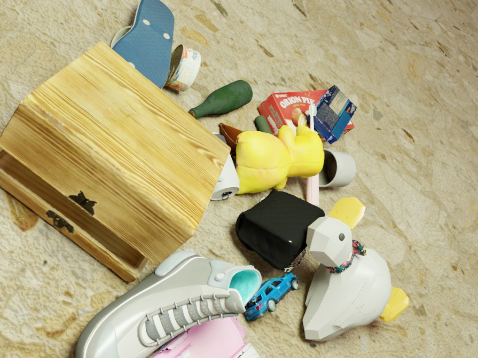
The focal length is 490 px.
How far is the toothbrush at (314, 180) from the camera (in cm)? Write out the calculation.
Edges: (312, 103), (312, 204)
True size across the line of sight ≈ 21.3 cm
Apparent size = 204 − 103 = 101 px
Distance = focal length × true size / apparent size = 490 × 21.3 / 101 = 103.3 cm
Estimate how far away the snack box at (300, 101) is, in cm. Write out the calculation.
Edges: (266, 120), (352, 119)
True size across the line of sight ≈ 19.9 cm
Apparent size = √((352 − 266)² + (120 − 119)²) = 86 px
Distance = focal length × true size / apparent size = 490 × 19.9 / 86 = 113.4 cm
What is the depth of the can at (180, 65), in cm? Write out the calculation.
Edges: (187, 46), (177, 91)
True size across the line of sight ≈ 8.9 cm
Apparent size = √((187 − 177)² + (91 − 46)²) = 46 px
Distance = focal length × true size / apparent size = 490 × 8.9 / 46 = 94.8 cm
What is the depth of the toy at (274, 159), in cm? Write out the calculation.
Edges: (235, 159), (324, 159)
True size across the line of sight ≈ 17.0 cm
Apparent size = 324 − 235 = 89 px
Distance = focal length × true size / apparent size = 490 × 17.0 / 89 = 93.6 cm
